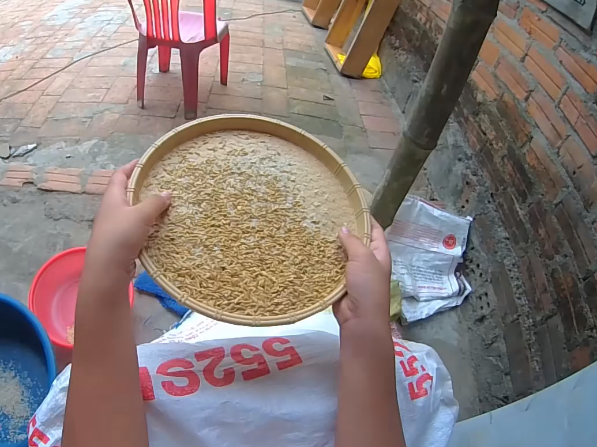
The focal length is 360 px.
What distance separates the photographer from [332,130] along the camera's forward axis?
1.386m

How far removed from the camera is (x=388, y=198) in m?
0.768

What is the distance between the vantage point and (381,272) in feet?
1.146

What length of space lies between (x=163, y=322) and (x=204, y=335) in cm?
13.3

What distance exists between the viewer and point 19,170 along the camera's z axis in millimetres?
860

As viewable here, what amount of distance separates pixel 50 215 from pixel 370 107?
55.15 inches

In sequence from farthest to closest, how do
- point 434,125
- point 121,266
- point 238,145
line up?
point 434,125 > point 238,145 > point 121,266

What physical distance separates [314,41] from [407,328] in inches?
69.18

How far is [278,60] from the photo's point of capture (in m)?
1.682

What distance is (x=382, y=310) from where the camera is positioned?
13.17 inches

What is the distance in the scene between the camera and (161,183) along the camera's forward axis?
1.248ft

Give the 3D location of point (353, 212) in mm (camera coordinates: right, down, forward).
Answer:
(68, -14, 438)

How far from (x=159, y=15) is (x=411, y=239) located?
41.54 inches

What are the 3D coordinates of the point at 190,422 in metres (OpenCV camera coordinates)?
(-0.101, 0.208, 0.316)

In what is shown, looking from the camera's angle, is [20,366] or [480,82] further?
[480,82]

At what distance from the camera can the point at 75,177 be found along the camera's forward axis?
2.977 ft

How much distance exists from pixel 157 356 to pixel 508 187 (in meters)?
1.034

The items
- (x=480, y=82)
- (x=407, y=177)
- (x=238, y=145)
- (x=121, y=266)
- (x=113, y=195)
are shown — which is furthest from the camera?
(x=480, y=82)

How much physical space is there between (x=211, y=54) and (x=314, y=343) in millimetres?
1629

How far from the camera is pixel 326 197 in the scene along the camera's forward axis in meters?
0.435

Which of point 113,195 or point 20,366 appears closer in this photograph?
point 113,195

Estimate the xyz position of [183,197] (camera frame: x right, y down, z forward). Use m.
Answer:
(-0.126, -0.029, 0.377)

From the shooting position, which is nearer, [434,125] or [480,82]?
[434,125]
